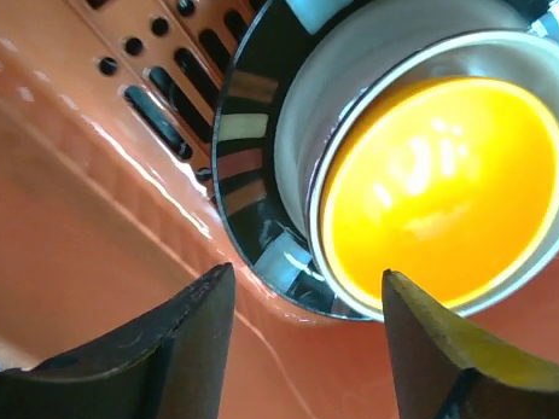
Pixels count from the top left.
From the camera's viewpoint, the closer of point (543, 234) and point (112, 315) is point (112, 315).
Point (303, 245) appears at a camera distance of 10.4 in.
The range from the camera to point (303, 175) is 8.7 in.
